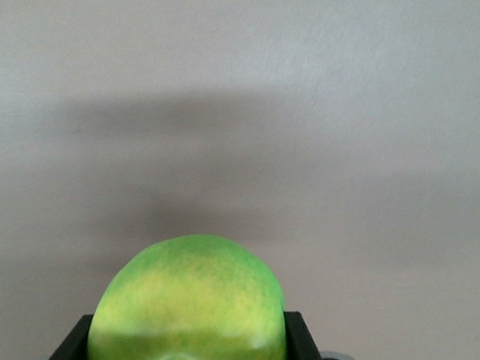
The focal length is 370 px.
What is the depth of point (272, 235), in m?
0.313
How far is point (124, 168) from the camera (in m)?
0.310
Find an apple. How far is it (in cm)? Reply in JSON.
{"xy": [187, 336], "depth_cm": 12.0}
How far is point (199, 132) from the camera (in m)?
0.296
